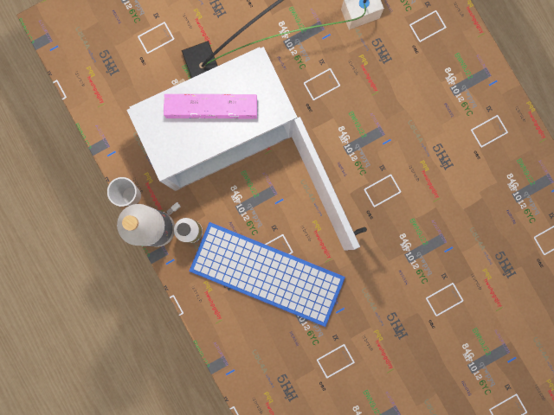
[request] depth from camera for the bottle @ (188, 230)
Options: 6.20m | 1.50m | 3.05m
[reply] 1.50m
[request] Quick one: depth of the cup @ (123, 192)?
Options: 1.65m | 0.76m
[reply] 1.65m
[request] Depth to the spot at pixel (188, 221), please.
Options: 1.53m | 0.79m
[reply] 1.53m
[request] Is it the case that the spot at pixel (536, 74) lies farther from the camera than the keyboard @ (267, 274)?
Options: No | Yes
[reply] Yes
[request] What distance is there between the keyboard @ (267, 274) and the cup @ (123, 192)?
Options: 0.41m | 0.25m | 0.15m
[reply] 0.41m
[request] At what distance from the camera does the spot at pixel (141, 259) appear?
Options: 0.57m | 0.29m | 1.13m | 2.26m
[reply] 2.26m
